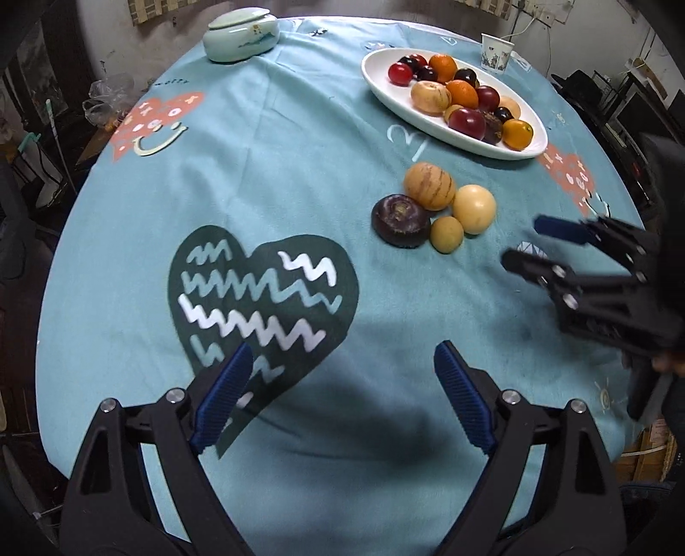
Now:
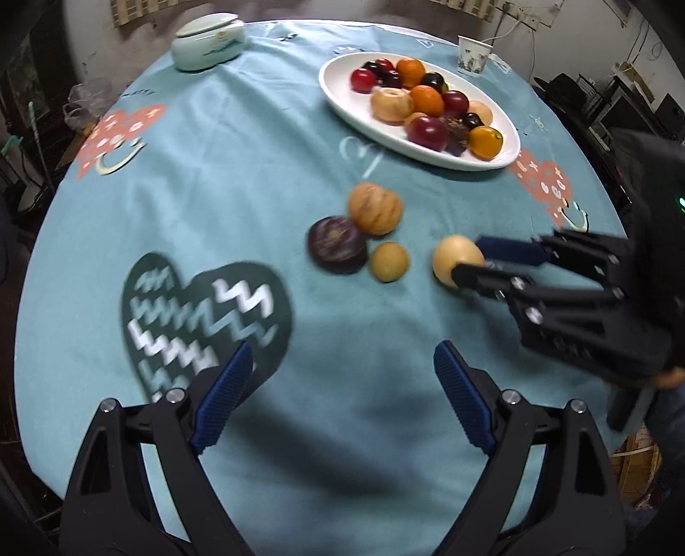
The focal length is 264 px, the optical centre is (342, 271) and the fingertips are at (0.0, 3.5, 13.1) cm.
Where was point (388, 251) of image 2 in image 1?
[447, 224]
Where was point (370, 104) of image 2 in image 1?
[411, 96]
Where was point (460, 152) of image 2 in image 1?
[495, 142]
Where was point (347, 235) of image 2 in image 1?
[412, 211]
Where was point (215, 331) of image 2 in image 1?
[282, 299]
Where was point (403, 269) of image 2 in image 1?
[459, 241]
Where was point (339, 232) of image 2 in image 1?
[404, 208]
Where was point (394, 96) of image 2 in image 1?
[433, 89]
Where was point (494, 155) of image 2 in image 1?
[525, 147]
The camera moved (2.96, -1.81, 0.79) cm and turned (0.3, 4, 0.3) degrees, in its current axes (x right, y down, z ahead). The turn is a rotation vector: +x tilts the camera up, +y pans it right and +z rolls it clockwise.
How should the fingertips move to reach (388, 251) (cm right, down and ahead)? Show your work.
In image 1: (447, 224)
Lens distortion: too large to triangulate
Depth by eye ≈ 17.0 cm
Right of the camera = (x - centre x) · depth / focal length = (388 - 342) · 17.0 / 264 = 3.0 cm
Down from the camera = (y - centre y) · depth / focal length = (251 - 271) · 17.0 / 264 = -1.3 cm
From the fingertips = (right, down, depth) - fingertips = (3.0, -1.3, 17.0) - (0.0, 3.5, 13.1) = (3.0, -4.8, 3.9) cm
If I closed now, would that point be between the fingertips? no
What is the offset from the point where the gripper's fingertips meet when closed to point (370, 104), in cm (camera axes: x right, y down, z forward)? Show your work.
In image 1: (411, 96)
Lens distortion: too large to triangulate
Depth by eye ≈ 23.5 cm
Right of the camera ≈ 3.0 cm
Down from the camera ≈ -17.5 cm
From the fingertips = (right, down, depth) - fingertips = (3.0, -17.5, 23.5) - (0.0, 3.5, 13.1) = (3.0, -21.0, 10.4) cm
If I closed now, would that point be between the fingertips? no
